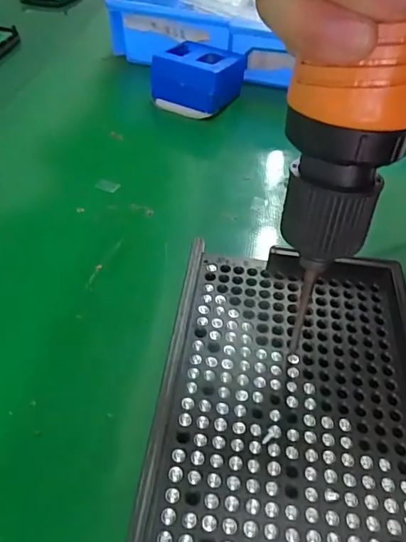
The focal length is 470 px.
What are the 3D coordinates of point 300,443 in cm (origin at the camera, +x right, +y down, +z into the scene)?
(3.2, 5.6, 15.3)

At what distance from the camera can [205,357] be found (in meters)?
0.175

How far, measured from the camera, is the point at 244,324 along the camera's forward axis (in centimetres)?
18.6

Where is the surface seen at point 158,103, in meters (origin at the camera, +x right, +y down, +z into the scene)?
(-0.031, -0.119, 0.334)

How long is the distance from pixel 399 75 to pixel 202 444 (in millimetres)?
120

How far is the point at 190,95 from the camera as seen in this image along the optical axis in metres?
0.317

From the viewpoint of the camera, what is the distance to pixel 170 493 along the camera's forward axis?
141mm

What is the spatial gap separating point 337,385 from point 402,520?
0.046 metres

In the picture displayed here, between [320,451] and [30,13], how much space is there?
0.515 metres

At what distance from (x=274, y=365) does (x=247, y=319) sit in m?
0.023

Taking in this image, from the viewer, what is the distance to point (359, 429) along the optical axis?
0.517 feet

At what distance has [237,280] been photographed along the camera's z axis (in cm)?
20.2

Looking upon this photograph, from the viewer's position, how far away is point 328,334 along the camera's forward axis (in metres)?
0.184

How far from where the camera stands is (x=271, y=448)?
0.152 m

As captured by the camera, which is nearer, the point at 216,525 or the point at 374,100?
the point at 374,100

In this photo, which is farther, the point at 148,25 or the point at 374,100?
the point at 148,25

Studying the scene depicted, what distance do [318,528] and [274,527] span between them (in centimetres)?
1.3

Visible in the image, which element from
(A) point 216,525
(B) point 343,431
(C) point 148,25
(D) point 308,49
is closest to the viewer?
(D) point 308,49

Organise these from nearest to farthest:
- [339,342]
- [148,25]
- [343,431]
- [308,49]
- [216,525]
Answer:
[308,49] < [216,525] < [343,431] < [339,342] < [148,25]

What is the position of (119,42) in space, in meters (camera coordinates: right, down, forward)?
(-0.065, -0.180, 0.368)

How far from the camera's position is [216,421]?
158 mm

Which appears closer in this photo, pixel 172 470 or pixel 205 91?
pixel 172 470

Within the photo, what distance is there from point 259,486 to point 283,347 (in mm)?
53
